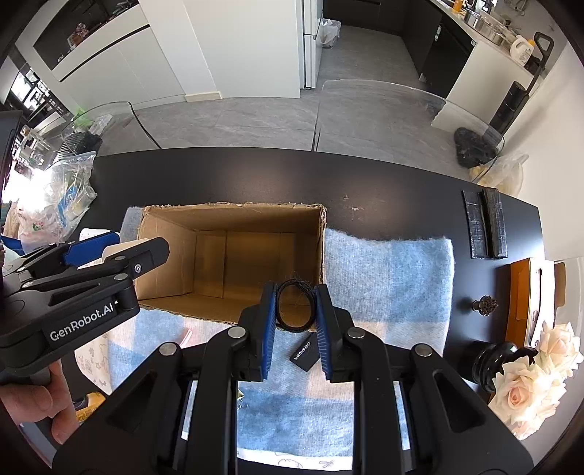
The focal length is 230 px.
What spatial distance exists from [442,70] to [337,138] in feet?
4.662

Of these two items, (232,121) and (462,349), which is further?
(232,121)

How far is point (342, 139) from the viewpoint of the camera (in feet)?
1.409

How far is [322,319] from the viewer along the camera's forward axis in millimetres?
90

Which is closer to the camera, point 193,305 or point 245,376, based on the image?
point 245,376

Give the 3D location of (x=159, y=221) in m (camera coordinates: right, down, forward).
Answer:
(-0.161, -0.014, 0.237)

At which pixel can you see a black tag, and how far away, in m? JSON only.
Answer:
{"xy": [303, 352], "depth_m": 0.280}

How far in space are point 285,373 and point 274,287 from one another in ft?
0.788

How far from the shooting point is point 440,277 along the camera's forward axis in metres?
0.287

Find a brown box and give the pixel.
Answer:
(522, 303)

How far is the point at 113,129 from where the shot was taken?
1.478 m

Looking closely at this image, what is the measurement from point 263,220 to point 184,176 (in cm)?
26.0

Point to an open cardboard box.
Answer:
[164,263]

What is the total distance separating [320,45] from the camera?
1.311 m

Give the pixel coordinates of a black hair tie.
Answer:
[295,311]

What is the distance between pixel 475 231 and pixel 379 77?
1.694 meters

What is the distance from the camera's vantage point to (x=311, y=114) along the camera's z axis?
1.316 metres

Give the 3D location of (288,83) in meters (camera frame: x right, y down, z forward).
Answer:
(-0.029, -0.981, 1.250)

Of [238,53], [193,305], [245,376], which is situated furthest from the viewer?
[238,53]

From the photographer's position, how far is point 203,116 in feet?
4.521

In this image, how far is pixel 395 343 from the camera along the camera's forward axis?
10.92 inches

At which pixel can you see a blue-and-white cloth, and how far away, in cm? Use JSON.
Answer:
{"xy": [383, 270], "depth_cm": 30.2}
